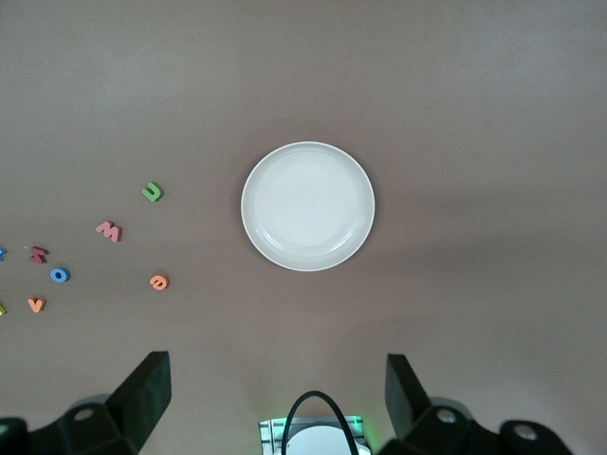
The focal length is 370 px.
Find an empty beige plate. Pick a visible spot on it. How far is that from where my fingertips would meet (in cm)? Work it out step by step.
Where the fingertips would meet: pixel (281, 362), depth ≈ 16.4 cm
Empty beige plate: pixel (308, 205), depth ≈ 56.3 cm
Ahead = object depth − fingertip depth = 56.3 − 16.4 = 39.9 cm
Right of the fingertips ≈ 1.5 cm
Down from the fingertips ≈ -9.6 cm
Distance = √(ahead² + right² + down²) = √(39.9² + 1.5² + (-9.6)²) = 41.1 cm
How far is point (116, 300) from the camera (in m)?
0.617
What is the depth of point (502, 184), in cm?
56.0
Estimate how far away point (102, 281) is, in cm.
60.6
